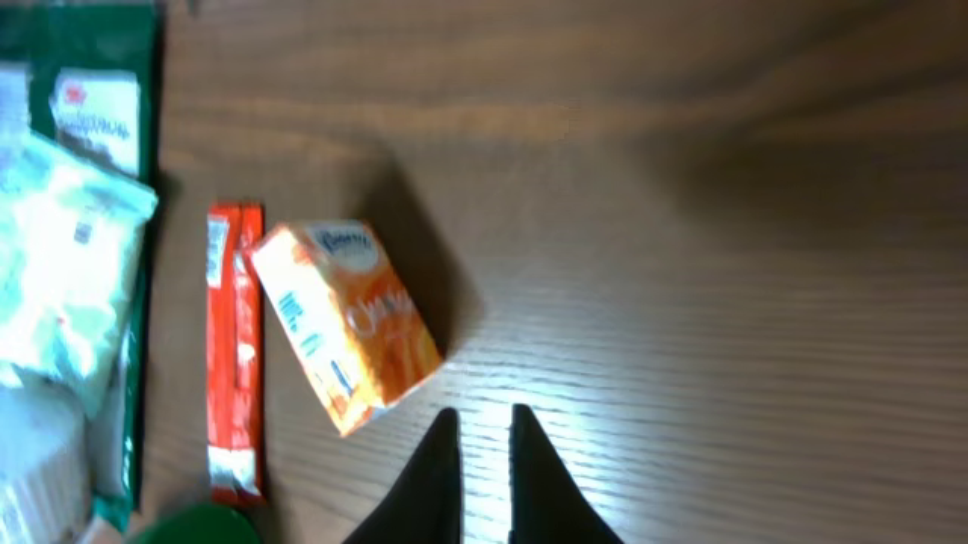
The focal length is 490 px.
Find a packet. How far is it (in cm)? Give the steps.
Pixel: (360, 340)
Edges: (297, 224), (394, 402)
Span in pixels = √((394 - 297)² + (402 - 224)²) = 203 px
Real span ≈ 7.2 cm
Distance from the camera = focal length · real span / span in pixels = 490 · 7.2 / 203 = 17.4 cm
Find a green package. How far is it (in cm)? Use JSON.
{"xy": [79, 50], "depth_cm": 26.6}
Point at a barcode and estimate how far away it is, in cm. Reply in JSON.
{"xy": [217, 224], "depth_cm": 24.8}
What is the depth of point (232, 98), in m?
0.24
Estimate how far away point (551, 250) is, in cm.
19.2
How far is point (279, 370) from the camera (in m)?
0.25
